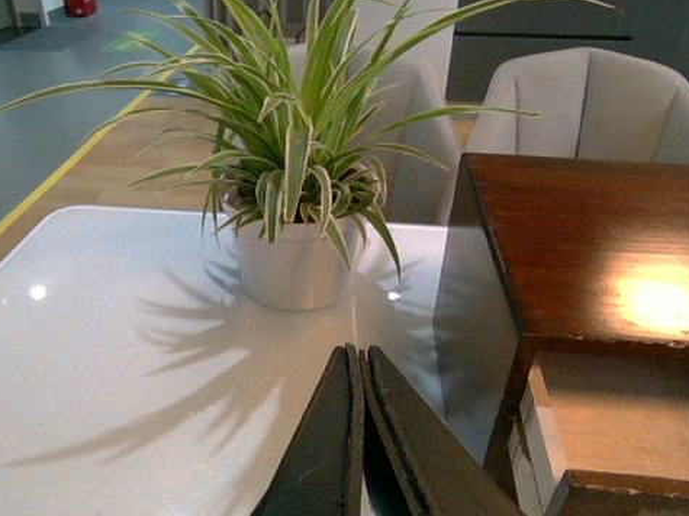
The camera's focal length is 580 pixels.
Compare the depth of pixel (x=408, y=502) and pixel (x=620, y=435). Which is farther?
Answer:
pixel (x=620, y=435)
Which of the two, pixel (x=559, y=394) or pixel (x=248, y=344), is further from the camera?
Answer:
pixel (x=248, y=344)
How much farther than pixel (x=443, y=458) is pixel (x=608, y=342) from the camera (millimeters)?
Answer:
270 millimeters
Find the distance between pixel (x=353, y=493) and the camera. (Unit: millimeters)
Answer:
66 millimeters
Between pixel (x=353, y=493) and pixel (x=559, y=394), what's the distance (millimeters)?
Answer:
374 millimeters
